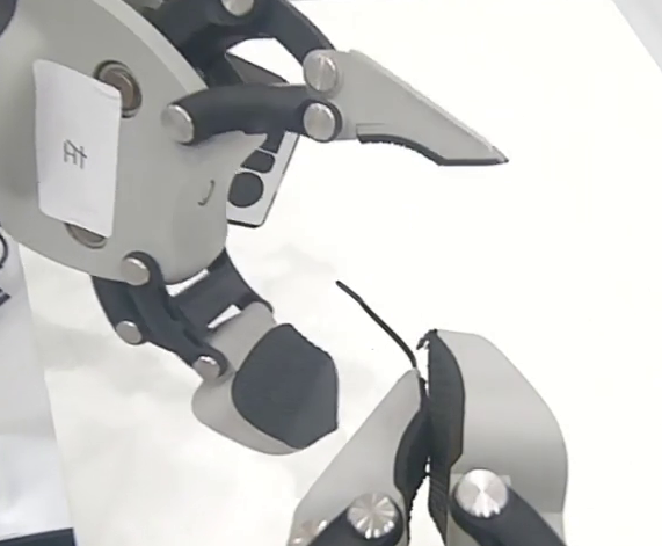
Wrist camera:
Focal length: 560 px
> Which one is deeper in the image, point [568, 364] or point [356, 538]?
Point [568, 364].
> Which one is deeper in the image, point [515, 81] or point [0, 363]?
Point [0, 363].
> Which one is deeper in the image, point [125, 466] or point [515, 164]?
Point [515, 164].
> Does point [660, 103] lie beyond 1 m of the camera?
No.
> Say how far point [0, 363] is from point [515, 164]. Give it in meters.
1.015 m.
> need distance point [568, 364] to point [515, 81]
Give it in meters.
0.281 m.
> Distance between point [660, 103] and point [356, 538] please
Give it in meters.
0.566 m.
